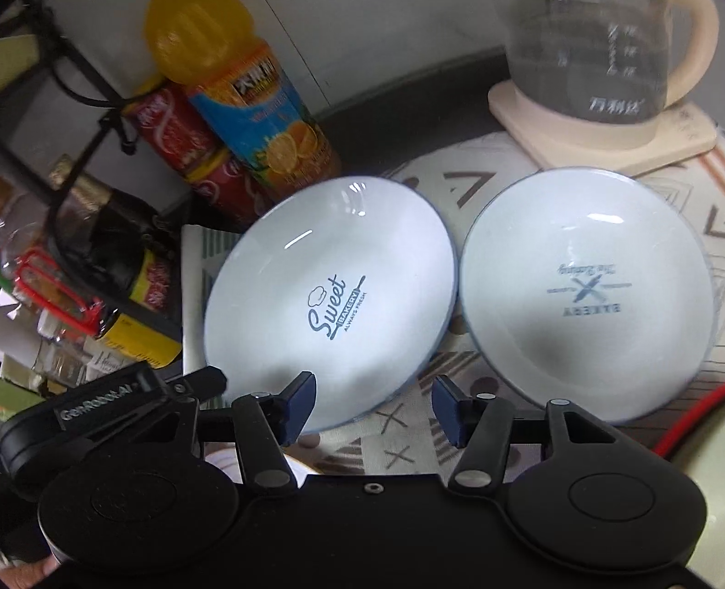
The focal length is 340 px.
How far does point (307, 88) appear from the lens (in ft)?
1.00

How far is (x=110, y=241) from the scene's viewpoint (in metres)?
0.22

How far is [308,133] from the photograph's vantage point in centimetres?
27.3

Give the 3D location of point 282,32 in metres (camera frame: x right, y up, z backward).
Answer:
(-0.078, 0.248, -0.246)

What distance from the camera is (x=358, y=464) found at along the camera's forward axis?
0.636 feet

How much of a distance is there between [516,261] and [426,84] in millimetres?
222

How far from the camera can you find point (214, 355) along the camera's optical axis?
0.24 m

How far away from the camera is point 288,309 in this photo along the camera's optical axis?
0.27 m

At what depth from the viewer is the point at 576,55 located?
0.15 meters

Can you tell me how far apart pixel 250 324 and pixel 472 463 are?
23.7 centimetres

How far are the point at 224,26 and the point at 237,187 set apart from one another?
0.16 metres

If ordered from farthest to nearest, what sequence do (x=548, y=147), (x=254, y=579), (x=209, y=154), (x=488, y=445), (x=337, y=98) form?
(x=337, y=98)
(x=209, y=154)
(x=548, y=147)
(x=488, y=445)
(x=254, y=579)

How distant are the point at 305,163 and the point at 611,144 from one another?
25.8 centimetres

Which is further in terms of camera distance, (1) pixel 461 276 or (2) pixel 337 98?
(2) pixel 337 98

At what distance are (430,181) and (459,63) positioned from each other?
6.14 inches

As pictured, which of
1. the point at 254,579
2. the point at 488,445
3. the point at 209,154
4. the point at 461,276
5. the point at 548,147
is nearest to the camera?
the point at 254,579

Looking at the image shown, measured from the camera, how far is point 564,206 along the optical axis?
202mm

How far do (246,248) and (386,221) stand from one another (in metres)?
0.12

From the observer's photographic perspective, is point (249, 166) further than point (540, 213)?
Yes

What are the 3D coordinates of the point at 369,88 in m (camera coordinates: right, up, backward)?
(0.006, 0.220, -0.317)

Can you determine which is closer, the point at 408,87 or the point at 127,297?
the point at 127,297

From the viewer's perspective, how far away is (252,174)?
11.58 inches

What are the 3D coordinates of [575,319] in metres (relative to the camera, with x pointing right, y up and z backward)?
(0.132, -0.015, -0.183)
